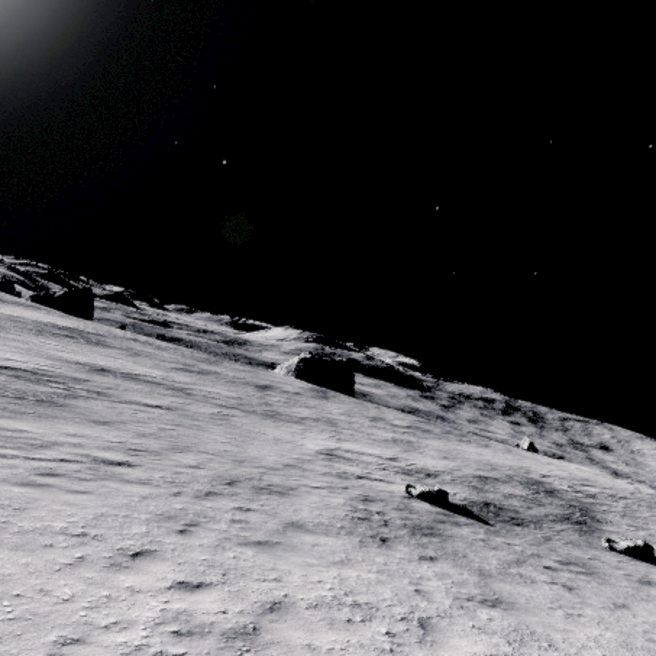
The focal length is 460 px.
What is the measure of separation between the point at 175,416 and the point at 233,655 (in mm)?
16292

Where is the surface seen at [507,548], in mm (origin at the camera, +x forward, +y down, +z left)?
(13001, 6075, -4925)

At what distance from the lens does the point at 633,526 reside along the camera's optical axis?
75.0 ft

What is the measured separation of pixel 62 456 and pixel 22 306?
62462 millimetres

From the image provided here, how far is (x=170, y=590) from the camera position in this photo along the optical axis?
5905 mm

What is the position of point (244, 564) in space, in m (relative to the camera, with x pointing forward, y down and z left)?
(7.33, 3.70, 1.32)

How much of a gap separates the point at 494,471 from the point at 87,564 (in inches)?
1117

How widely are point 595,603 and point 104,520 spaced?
9.77 m

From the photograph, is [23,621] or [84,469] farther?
[84,469]

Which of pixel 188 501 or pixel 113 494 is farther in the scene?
pixel 188 501

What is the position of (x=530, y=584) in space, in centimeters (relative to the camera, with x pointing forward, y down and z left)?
(1007, 546, -430)

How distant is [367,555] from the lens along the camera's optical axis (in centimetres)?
931

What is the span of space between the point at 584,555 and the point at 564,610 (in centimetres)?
658

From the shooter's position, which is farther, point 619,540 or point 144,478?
point 619,540

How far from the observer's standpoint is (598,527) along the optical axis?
20.3 meters

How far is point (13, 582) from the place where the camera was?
517 centimetres

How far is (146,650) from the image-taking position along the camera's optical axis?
4484 millimetres

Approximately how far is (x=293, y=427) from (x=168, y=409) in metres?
7.41

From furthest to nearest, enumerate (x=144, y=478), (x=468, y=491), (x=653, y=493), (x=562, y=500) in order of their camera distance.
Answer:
(x=653, y=493)
(x=562, y=500)
(x=468, y=491)
(x=144, y=478)

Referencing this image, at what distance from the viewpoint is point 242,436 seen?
19631 millimetres

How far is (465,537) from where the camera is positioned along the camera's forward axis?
1293cm

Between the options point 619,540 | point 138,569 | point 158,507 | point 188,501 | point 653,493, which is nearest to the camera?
point 138,569

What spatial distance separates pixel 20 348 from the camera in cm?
2833
